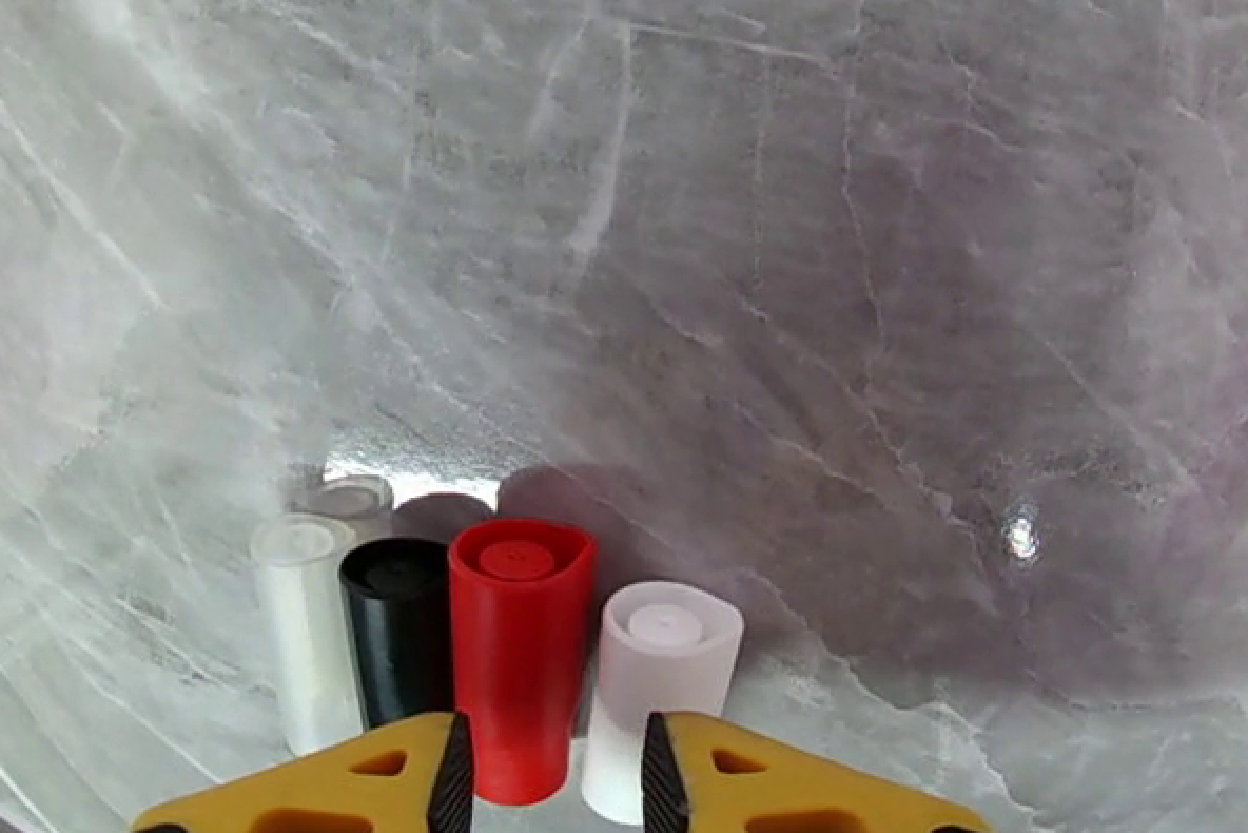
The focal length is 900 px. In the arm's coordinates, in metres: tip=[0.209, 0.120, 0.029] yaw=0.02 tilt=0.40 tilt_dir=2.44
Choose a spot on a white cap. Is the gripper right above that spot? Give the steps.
White cap: pixel (654, 682)
Where the gripper would land: (600, 690)
Offset right in the picture ~ 0.007 m
Offset up in the picture ~ 0.004 m
Picture right, in the arm's axes = (cos(yaw), sin(yaw)) = (cos(0.02), sin(0.02)) = (1.000, 0.020)
Picture up, in the arm's axes = (-sin(yaw), cos(yaw)) = (-0.020, 1.000)
Move = offset right * picture right + offset up * picture up = 0.007 * (1.000, 0.020) + 0.004 * (-0.020, 1.000) = (0.007, 0.004) m
Target = tip + move = (0.209, 0.120) + (0.007, 0.004) = (0.216, 0.124) m
Length of the move = sqrt(0.007**2 + 0.004**2) = 0.008 m
Lined up (within 0.02 m)? 0.008 < 0.02, so yes
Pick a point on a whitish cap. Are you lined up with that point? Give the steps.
Whitish cap: pixel (306, 616)
Where the gripper would land: (600, 690)
Offset right in the picture ~ -0.041 m
Offset up in the picture ~ 0.002 m
Picture right, in the arm's axes = (cos(yaw), sin(yaw)) = (cos(0.02), sin(0.02)) = (1.000, 0.020)
Picture up, in the arm's axes = (-sin(yaw), cos(yaw)) = (-0.020, 1.000)
Move = offset right * picture right + offset up * picture up = -0.041 * (1.000, 0.020) + 0.002 * (-0.020, 1.000) = (-0.041, 0.001) m
Target = tip + move = (0.209, 0.120) + (-0.041, 0.001) = (0.168, 0.121) m
Length of the move = sqrt((-0.041)**2 + 0.001**2) = 0.041 m
Lined up (within 0.02 m)? 0.041 >= 0.02, so no
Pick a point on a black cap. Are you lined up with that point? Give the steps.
Black cap: pixel (397, 616)
Where the gripper would land: (600, 690)
Offset right in the picture ~ -0.026 m
Offset up in the picture ~ 0.007 m
Picture right, in the arm's axes = (cos(yaw), sin(yaw)) = (cos(0.02), sin(0.02)) = (1.000, 0.020)
Picture up, in the arm's axes = (-sin(yaw), cos(yaw)) = (-0.020, 1.000)
Move = offset right * picture right + offset up * picture up = -0.026 * (1.000, 0.020) + 0.007 * (-0.020, 1.000) = (-0.026, 0.006) m
Target = tip + move = (0.209, 0.120) + (-0.026, 0.006) = (0.183, 0.126) m
Length of the move = sqrt((-0.026)**2 + 0.006**2) = 0.027 m
Lined up (within 0.02 m)? 0.027 >= 0.02, so no
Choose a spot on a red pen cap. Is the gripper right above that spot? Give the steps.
Red pen cap: pixel (521, 637)
Where the gripper would land: (600, 690)
Offset right in the picture ~ -0.009 m
Offset up in the picture ~ 0.007 m
Picture right, in the arm's axes = (cos(yaw), sin(yaw)) = (cos(0.02), sin(0.02)) = (1.000, 0.020)
Picture up, in the arm's axes = (-sin(yaw), cos(yaw)) = (-0.020, 1.000)
Move = offset right * picture right + offset up * picture up = -0.009 * (1.000, 0.020) + 0.007 * (-0.020, 1.000) = (-0.009, 0.007) m
Target = tip + move = (0.209, 0.120) + (-0.009, 0.007) = (0.200, 0.127) m
Length of the move = sqrt((-0.009)**2 + 0.007**2) = 0.011 m
Lined up (within 0.02 m)? 0.011 < 0.02, so yes
